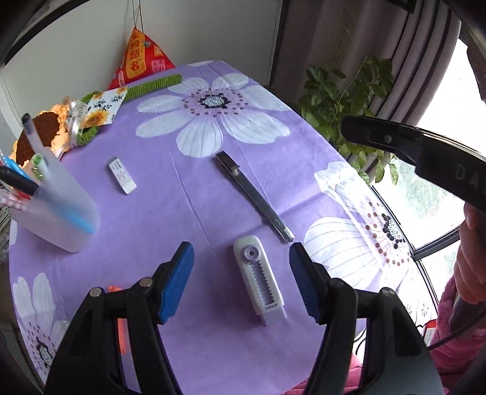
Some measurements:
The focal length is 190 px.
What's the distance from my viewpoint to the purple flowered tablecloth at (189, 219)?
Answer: Approx. 17.4 cm
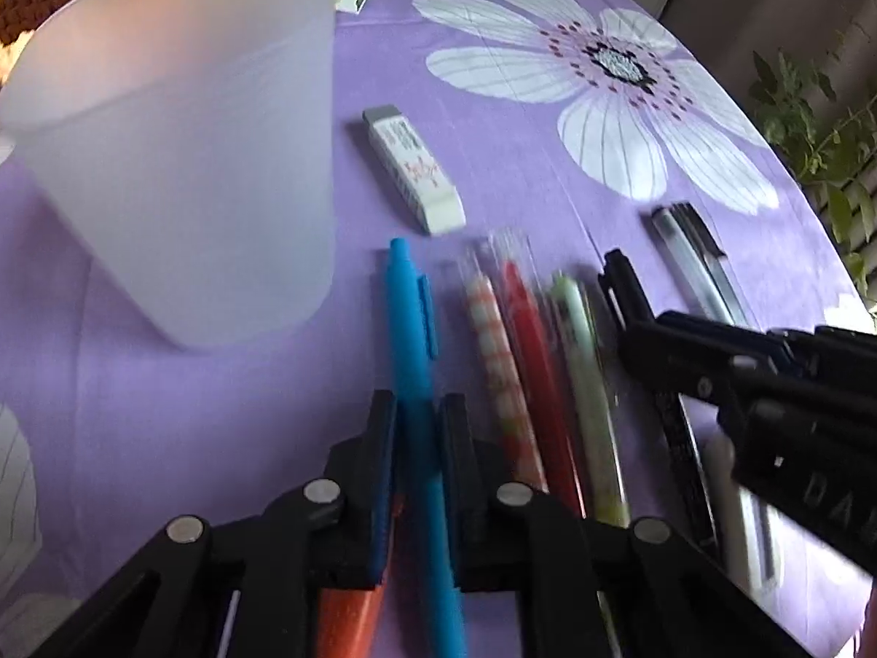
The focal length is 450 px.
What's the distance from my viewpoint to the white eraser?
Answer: Approx. 16.2 cm
